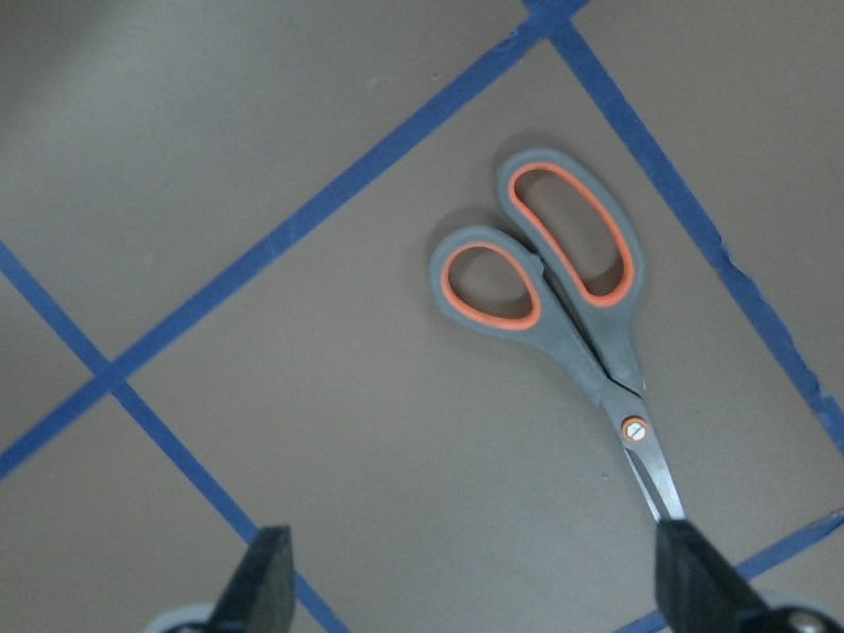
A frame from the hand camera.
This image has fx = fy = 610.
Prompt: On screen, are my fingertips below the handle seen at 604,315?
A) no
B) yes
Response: B

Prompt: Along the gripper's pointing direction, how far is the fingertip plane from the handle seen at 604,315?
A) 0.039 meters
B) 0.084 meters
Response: B

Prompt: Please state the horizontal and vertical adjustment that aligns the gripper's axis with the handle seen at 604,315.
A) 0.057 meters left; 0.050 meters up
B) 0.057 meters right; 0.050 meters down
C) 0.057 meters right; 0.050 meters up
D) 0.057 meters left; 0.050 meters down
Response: C

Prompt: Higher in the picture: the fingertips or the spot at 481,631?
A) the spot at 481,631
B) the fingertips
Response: B

